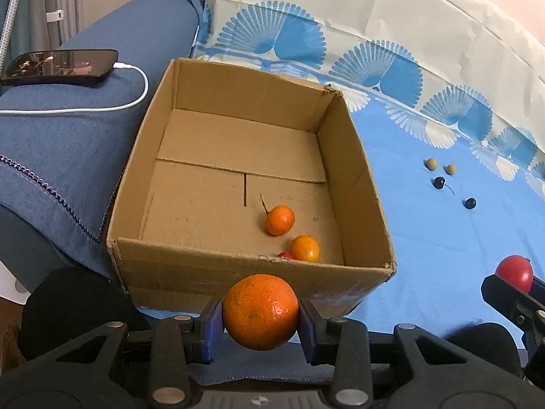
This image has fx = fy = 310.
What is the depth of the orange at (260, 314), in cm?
13.9
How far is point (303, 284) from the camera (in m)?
0.305
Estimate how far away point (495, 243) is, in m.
0.562
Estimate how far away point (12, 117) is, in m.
0.241
